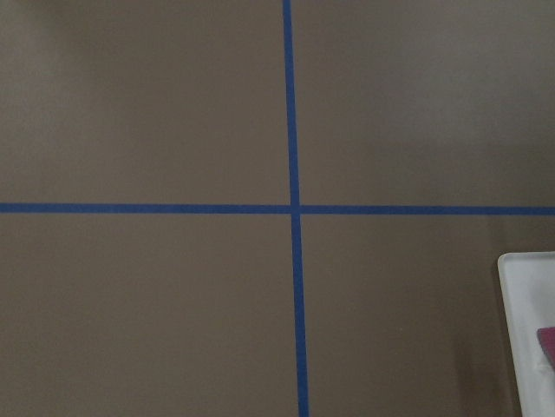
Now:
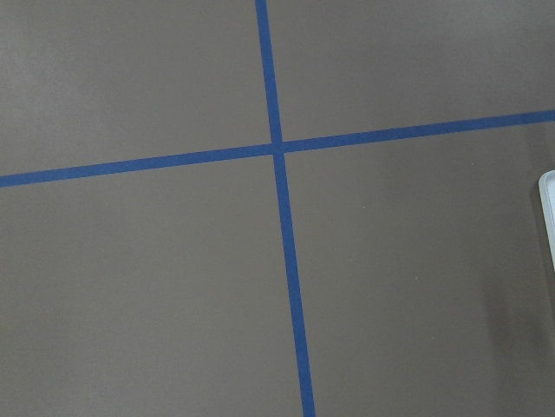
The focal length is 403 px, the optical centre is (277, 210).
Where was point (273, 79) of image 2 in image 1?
[296, 154]
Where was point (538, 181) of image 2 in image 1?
[497, 260]
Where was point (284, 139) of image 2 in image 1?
[300, 203]
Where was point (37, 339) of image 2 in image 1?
[62, 354]
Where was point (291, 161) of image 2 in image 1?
[305, 221]
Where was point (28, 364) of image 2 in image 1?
[49, 378]
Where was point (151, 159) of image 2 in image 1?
[188, 205]
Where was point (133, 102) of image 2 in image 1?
[179, 157]
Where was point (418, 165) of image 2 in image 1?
[406, 237]
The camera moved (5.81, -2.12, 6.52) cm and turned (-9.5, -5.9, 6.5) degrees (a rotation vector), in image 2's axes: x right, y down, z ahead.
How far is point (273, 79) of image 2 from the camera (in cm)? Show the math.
In image 1: (296, 154)
Lens distortion: small
Without the rotation = (296, 154) rotated by (9.5, 5.9, -6.5) degrees = (329, 78)
Shift in x = 329 - 273 = 56 px
Pixels from centre = 329 - 277 = 52 px
Depth = (focal length * move right - pixels from centre * move ahead) / shift = (403 * 5.81 - 52 * 6.52) / 56 = (2341.43 - 339.04) / 56 = 2002.39 / 56 = 35.8 cm
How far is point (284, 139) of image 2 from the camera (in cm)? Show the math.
In image 1: (300, 203)
Lens distortion: small
Without the rotation = (300, 203) rotated by (9.5, 5.9, -6.5) degrees = (338, 130)
Shift in x = 338 - 284 = 54 px
Pixels from centre = 338 - 277 = 61 px
Depth = (focal length * move right - pixels from centre * move ahead) / shift = (403 * 5.81 - 61 * 6.52) / 54 = (2341.43 - 397.72) / 54 = 1943.71 / 54 = 36.0 cm
